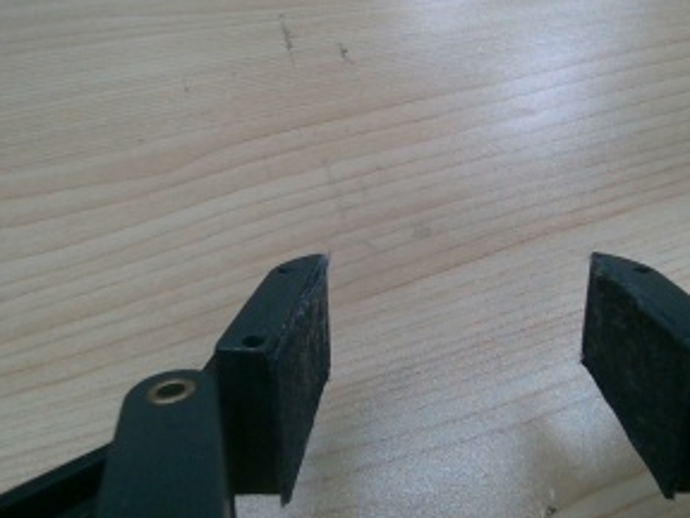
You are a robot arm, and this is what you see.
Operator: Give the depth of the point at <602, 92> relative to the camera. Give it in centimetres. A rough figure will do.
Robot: 19
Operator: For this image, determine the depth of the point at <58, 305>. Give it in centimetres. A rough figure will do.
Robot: 15
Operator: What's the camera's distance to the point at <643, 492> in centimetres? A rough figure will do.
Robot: 11
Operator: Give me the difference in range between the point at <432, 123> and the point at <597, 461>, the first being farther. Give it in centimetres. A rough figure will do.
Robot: 8
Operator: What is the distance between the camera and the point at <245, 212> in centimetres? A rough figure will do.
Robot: 17
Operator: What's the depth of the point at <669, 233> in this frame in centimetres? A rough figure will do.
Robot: 15
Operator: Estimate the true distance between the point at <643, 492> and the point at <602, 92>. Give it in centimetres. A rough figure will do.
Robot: 15
